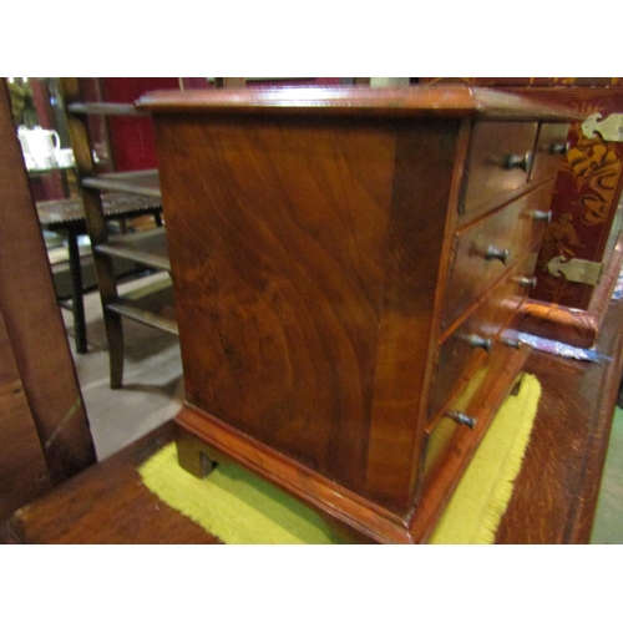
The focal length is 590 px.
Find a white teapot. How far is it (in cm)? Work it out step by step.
Location: (39, 146)
Endpoints: (23, 126), (54, 165)
Size in pixels = sqrt((54 - 23)^2 + (165 - 126)^2) = 50 px
Physical size: about 18.0 cm
Distance = focal length * physical size / size in pixels = 590 * 18.0 / 50 = 212.4 cm
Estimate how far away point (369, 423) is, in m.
0.759
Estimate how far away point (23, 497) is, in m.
0.905
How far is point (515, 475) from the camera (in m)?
0.997
